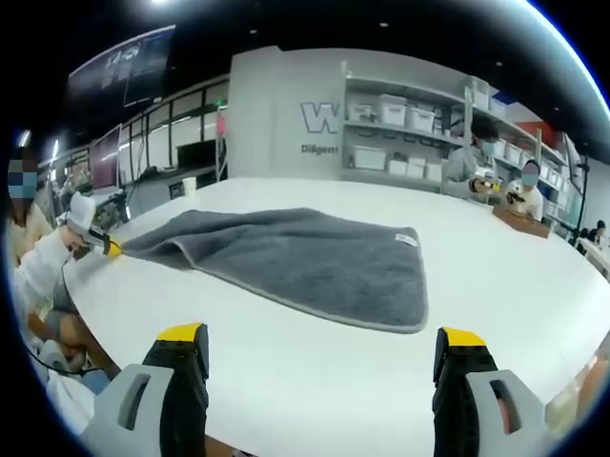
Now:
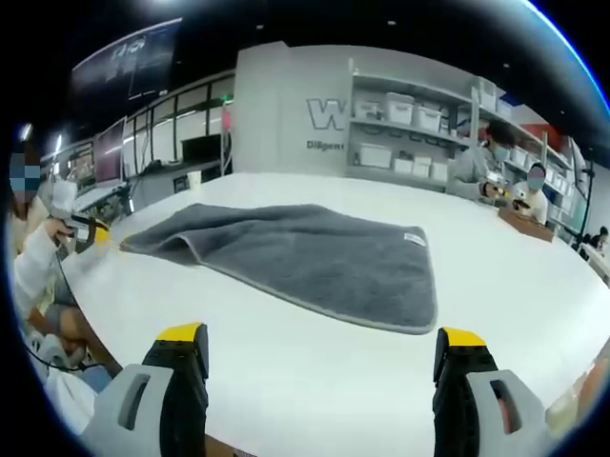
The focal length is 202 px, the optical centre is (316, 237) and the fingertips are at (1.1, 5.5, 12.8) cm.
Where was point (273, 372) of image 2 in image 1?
[265, 372]
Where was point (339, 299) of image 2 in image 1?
[328, 300]
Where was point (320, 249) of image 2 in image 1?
[313, 252]
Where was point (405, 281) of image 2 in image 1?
[396, 281]
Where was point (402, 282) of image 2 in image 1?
[393, 282]
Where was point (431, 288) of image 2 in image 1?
[422, 288]
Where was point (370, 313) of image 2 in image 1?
[360, 313]
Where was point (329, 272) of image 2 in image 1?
[321, 275]
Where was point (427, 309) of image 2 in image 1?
[417, 308]
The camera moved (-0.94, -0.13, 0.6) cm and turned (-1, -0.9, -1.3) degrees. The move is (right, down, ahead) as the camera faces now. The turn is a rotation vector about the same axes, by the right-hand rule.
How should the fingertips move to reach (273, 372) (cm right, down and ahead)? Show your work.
In image 1: (265, 372)
Lens distortion: too large to triangulate
Depth by eye ≈ 16.0 cm
Right of the camera ≈ -4.2 cm
Down from the camera ≈ 13.1 cm
Offset = (right, down, depth) - fingertips = (-4.2, 13.1, 16.0) - (1.1, 5.5, 12.8) = (-5.3, 7.6, 3.2) cm
Between the fingers? no
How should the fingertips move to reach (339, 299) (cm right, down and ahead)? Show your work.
In image 1: (328, 300)
Lens distortion: small
Without the rotation = (328, 300) rotated by (1, 0.9, 1.3) degrees = (330, 297)
Shift in x = 330 - 339 = -9 px, too small to triangulate
Depth by eye ≈ 25.4 cm
Right of the camera ≈ 3.1 cm
Down from the camera ≈ 8.1 cm
Offset = (right, down, depth) - fingertips = (3.1, 8.1, 25.4) - (1.1, 5.5, 12.8) = (2.0, 2.6, 12.6) cm
Between the fingers? no
